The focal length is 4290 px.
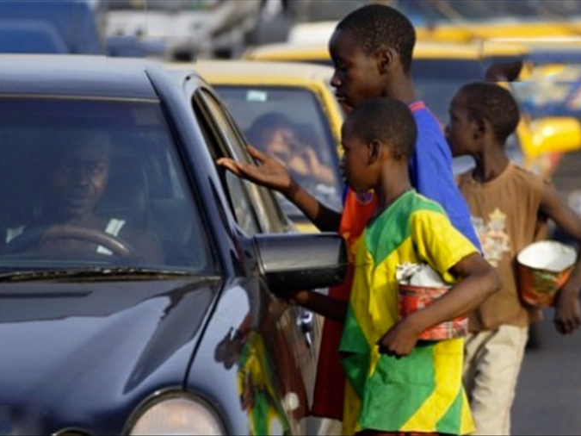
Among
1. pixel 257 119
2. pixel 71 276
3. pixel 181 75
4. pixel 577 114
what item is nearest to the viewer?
pixel 71 276

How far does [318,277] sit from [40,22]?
75.6 ft

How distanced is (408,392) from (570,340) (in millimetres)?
15379

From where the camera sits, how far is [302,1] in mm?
42250

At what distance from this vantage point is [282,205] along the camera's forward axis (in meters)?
18.1

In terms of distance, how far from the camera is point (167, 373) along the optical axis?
28.3 feet

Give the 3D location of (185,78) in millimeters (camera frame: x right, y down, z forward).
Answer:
(-302, -400, 12336)

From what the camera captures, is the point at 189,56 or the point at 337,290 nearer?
the point at 337,290

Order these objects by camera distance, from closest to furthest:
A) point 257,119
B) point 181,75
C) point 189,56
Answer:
point 181,75
point 257,119
point 189,56

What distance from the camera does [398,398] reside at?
10859 mm

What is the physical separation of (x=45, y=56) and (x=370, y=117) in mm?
1785

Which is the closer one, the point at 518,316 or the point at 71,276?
the point at 71,276

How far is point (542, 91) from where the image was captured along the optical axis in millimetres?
30905

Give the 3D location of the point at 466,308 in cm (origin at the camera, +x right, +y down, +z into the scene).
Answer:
(44, 23, 1073)

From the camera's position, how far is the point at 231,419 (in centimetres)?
849

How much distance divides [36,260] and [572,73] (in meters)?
20.4

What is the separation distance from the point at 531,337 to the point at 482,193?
402 inches

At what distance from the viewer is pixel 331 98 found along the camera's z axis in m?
21.1

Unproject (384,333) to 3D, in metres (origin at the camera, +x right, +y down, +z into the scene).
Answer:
(0.24, 0.29, 10.92)

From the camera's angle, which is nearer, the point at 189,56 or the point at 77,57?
the point at 77,57

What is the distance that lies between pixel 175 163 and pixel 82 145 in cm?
29

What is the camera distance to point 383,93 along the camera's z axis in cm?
1161

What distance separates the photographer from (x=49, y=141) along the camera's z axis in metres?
11.3
